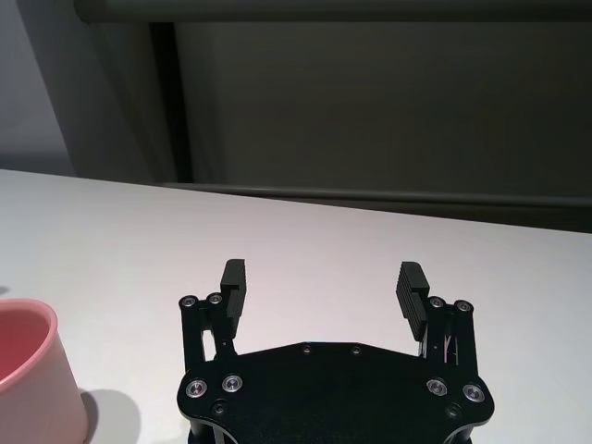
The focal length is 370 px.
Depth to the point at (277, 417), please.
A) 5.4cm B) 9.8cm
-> B)
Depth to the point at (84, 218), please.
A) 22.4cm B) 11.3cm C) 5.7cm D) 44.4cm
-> D)
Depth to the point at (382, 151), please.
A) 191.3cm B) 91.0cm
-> B)
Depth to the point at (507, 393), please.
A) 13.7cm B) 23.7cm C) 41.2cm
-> B)
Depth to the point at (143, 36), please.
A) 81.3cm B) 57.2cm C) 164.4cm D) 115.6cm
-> A)
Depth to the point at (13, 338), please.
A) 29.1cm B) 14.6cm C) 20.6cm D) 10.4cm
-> C)
